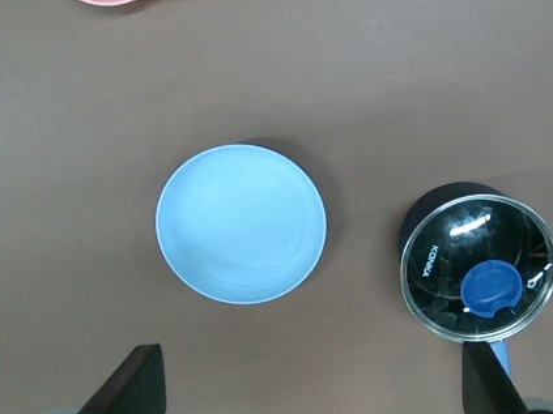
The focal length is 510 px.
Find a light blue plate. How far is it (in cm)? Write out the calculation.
Position in the image: (241, 217)
Opposite edges: (156, 224), (326, 224)
Apparent size = 326 - 156 = 170 px
Actual size ≈ 20.0 cm
Distance = focal length × actual size / apparent size = 510 × 20.0 / 170 = 60.0 cm
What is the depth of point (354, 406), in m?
0.670
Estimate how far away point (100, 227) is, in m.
0.621
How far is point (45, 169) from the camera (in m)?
0.606
